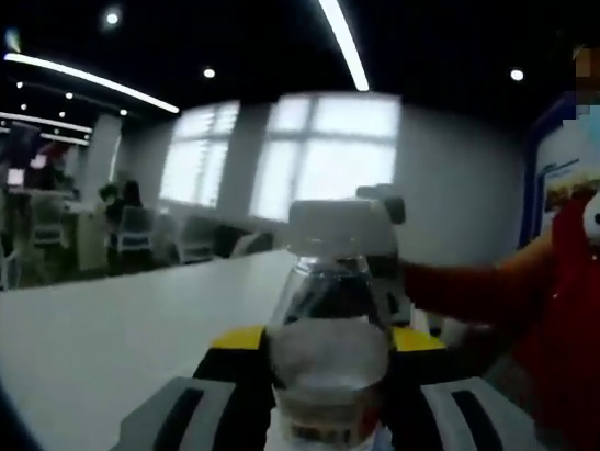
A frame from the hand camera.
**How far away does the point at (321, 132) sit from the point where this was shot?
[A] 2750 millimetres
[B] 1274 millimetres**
A

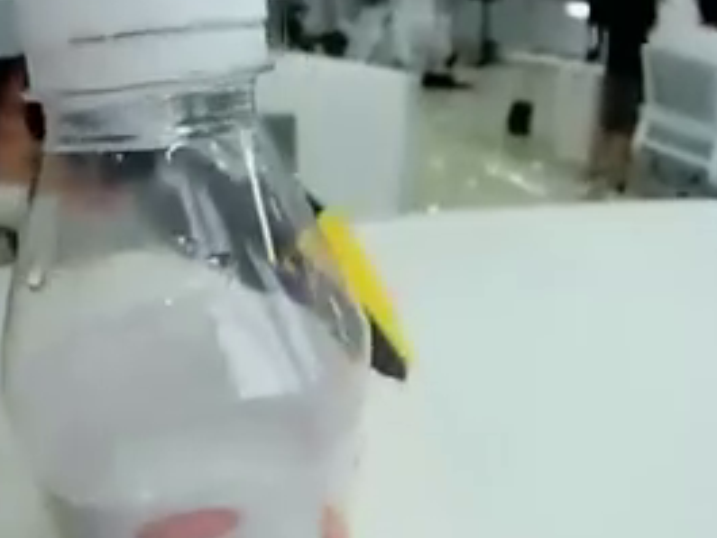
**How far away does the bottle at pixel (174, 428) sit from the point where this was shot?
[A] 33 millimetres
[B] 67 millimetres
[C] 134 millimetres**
B

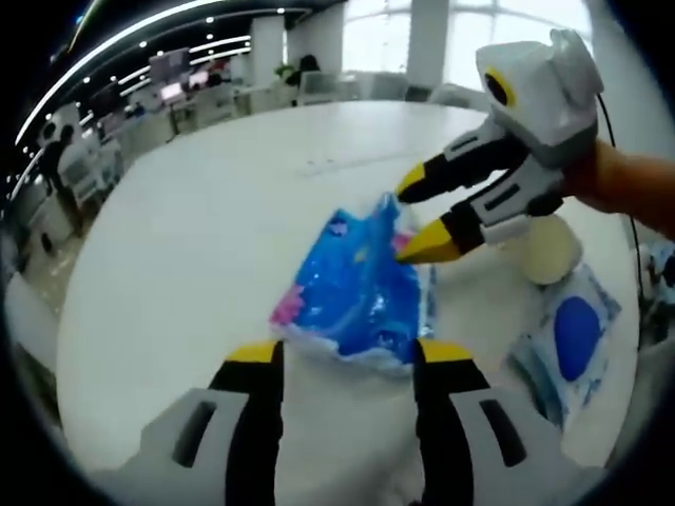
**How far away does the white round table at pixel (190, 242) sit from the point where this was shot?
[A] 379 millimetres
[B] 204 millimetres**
B

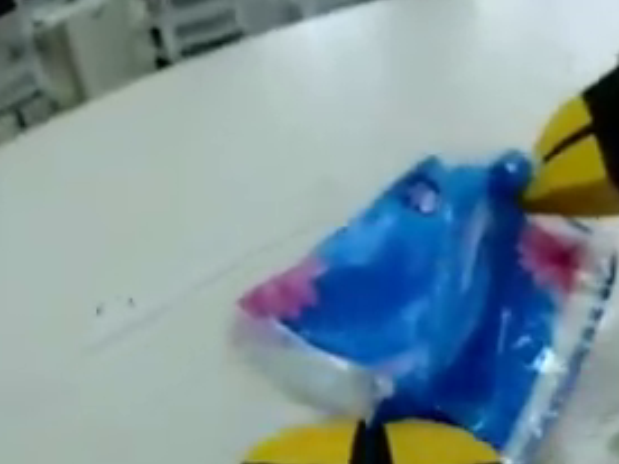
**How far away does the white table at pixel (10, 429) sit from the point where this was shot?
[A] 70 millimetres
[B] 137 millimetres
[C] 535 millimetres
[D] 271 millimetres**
D

